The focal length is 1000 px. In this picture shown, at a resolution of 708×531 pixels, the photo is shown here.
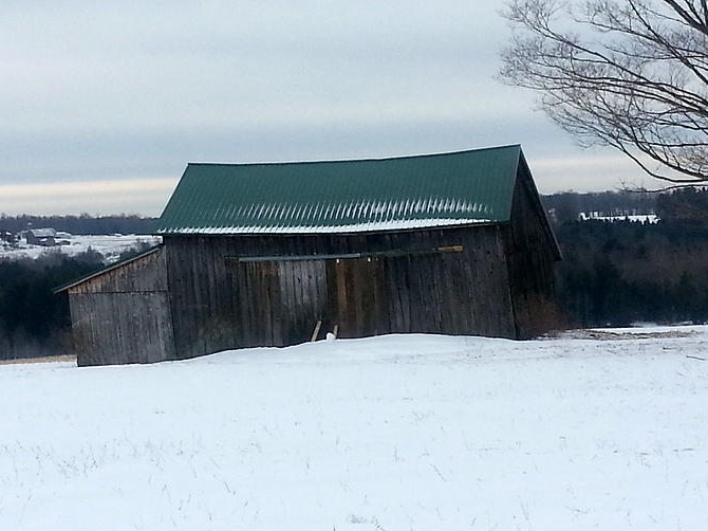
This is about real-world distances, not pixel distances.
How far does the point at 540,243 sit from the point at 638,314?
4480 cm

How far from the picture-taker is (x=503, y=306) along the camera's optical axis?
27.5 m

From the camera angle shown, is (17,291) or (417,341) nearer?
(417,341)

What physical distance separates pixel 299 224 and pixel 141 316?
5.36 m

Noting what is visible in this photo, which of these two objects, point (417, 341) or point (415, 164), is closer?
point (417, 341)

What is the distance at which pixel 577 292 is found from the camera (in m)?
73.3

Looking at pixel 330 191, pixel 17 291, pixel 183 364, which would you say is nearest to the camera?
pixel 183 364

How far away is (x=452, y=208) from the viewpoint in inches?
1115

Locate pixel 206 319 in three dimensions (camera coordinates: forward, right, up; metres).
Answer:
(28.65, -4.26, -1.57)

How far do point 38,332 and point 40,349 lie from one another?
1548mm

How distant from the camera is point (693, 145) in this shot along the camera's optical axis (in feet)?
74.0

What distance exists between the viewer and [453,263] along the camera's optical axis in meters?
27.9

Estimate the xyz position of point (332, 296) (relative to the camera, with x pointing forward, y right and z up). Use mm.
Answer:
(28413, -619, -889)

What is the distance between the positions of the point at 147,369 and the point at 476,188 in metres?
10.9

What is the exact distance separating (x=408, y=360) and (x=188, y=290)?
28.6ft

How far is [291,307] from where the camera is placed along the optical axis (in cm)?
2849

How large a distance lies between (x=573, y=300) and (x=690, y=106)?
50.9 meters

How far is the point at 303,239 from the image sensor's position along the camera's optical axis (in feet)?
93.8

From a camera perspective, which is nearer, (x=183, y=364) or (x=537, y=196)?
(x=183, y=364)

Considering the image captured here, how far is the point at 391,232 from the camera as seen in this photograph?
2802 centimetres

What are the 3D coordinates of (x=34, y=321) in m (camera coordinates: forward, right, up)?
(74.28, -24.09, -4.18)

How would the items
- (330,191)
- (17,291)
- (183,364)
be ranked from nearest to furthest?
(183,364)
(330,191)
(17,291)

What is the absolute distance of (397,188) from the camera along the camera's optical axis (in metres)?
29.8
